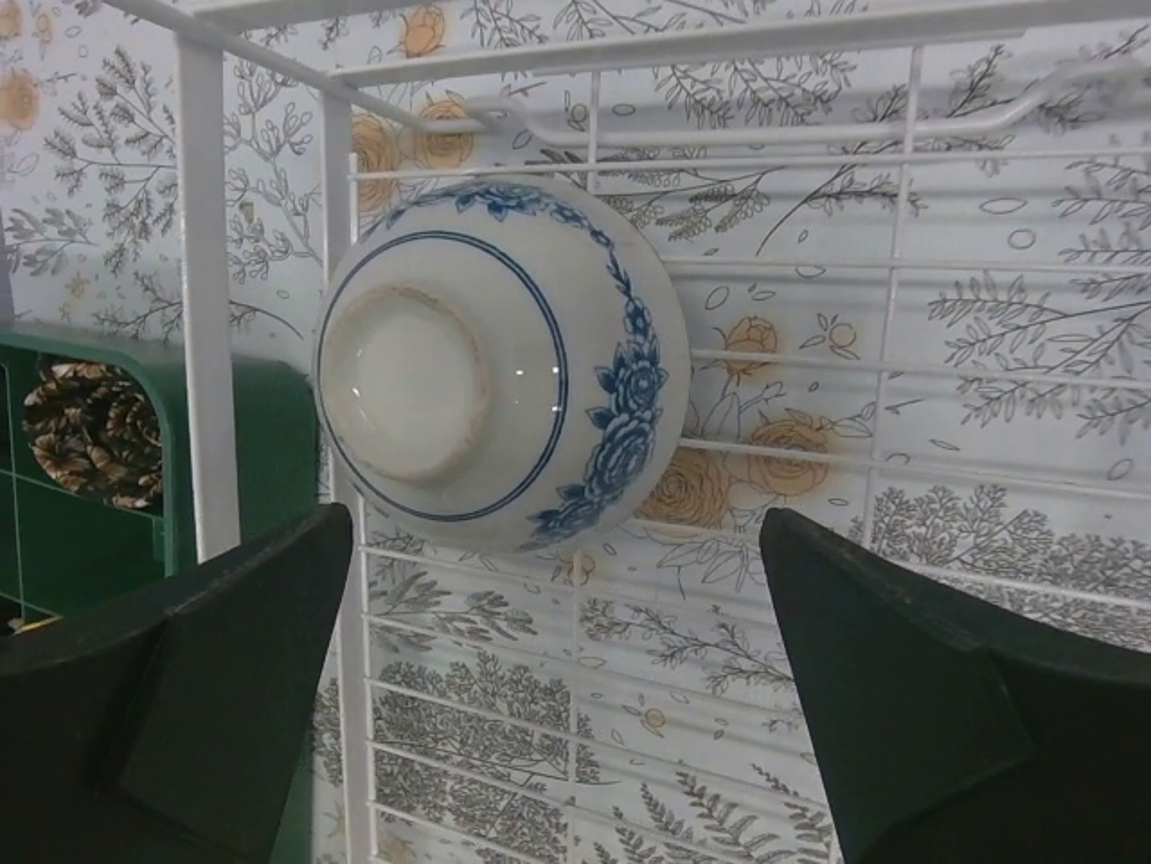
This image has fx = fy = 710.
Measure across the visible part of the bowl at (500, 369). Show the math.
Actual span: about 10.0 cm
Opposite edges: (501, 179), (501, 549)
Apparent span = 549 - 179 = 370 px
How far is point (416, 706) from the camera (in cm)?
31.9
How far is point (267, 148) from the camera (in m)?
0.305
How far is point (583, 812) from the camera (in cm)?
29.1
